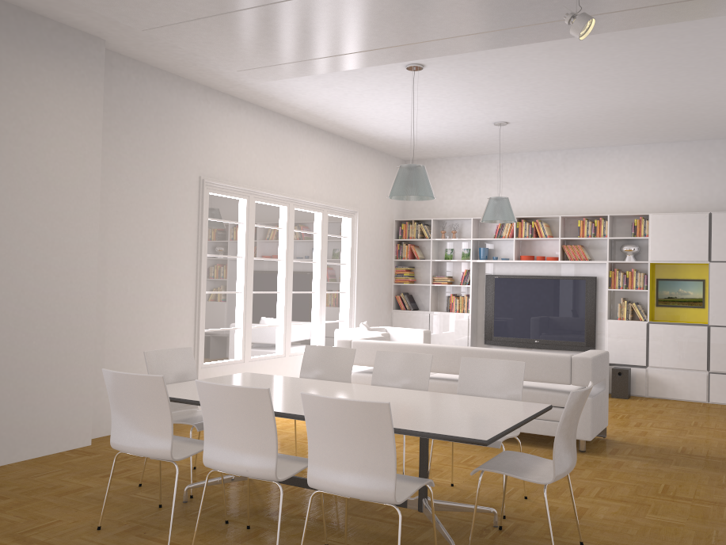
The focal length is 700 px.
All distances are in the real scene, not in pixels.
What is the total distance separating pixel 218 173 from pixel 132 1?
2.99 meters

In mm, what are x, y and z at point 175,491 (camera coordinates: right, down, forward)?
(-1020, 1190, 3841)

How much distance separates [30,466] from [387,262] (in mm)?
6741

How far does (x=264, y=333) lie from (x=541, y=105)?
4.19m

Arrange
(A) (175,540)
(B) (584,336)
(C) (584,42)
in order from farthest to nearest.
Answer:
(B) (584,336) > (C) (584,42) > (A) (175,540)

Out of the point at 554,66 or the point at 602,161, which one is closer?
the point at 554,66

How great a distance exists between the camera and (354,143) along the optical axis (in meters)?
10.2

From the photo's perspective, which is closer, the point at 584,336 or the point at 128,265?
the point at 128,265

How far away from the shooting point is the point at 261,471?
3512mm

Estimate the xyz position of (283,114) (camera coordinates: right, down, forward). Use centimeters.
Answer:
(-99, -195, 867)

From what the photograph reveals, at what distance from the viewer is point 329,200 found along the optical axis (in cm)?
966

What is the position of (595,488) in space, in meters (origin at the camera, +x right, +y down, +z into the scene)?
(1.69, 1.57, 5.10)

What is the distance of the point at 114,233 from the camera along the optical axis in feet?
21.2

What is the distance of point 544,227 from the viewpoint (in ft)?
33.5

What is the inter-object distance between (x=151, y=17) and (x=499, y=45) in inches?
103

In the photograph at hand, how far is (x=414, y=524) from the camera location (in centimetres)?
426

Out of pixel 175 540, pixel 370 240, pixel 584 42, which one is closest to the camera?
pixel 175 540

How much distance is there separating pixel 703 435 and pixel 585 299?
327 cm

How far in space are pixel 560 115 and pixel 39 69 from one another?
565 cm

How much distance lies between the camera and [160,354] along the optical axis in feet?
16.8

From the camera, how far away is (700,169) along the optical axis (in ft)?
31.2

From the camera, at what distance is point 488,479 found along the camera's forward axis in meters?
5.26
